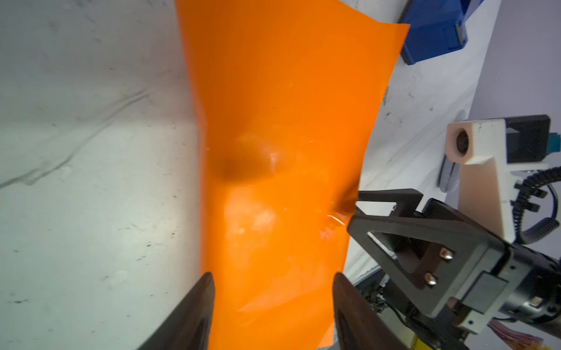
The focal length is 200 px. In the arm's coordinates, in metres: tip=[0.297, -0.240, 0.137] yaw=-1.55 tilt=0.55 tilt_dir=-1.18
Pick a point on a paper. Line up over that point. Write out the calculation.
Paper: at (273, 121)
Where the gripper would land: (233, 228)
Gap right in the image ≈ 0.028 m
Gap up in the image ≈ 0.069 m
Image right, in the arm's axes = (cos(yaw), sin(yaw)) = (cos(-1.55), sin(-1.55)) = (0.021, -1.000)
Image up, in the arm's axes = (-sin(yaw), cos(yaw)) = (1.000, 0.021)
Move = gap right · image right + gap up · image up = 0.028 · (0.021, -1.000) + 0.069 · (1.000, 0.021) = (0.070, -0.027) m
Goal = tip + move = (0.297, -0.240) + (0.070, -0.027) = (0.367, -0.267) m
Distance to move = √(0.070² + (-0.027)²) = 0.075 m
Lined up already (within 0.02 m)? 0.075 ≥ 0.02, so no
